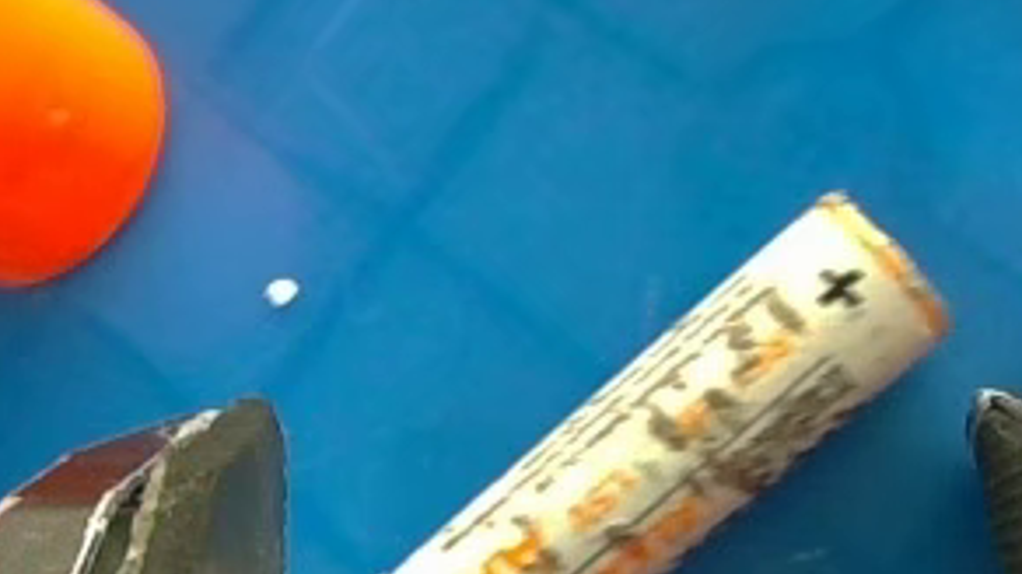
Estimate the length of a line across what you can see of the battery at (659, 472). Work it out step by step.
Real size ~ 1.3 cm
Endpoints: (595, 396), (709, 530)
Apparent size = sqrt((709 - 595)**2 + (530 - 396)**2) = 176 px
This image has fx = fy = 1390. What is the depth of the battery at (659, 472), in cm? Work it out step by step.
Distance = focal length * real size / apparent size = 1390 * 1.3 / 176 = 10.3 cm
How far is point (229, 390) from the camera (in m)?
0.124
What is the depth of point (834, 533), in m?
0.104
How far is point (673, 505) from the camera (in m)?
0.100
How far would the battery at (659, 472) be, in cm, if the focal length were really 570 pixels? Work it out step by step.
Distance = focal length * real size / apparent size = 570 * 1.3 / 176 = 4.2 cm
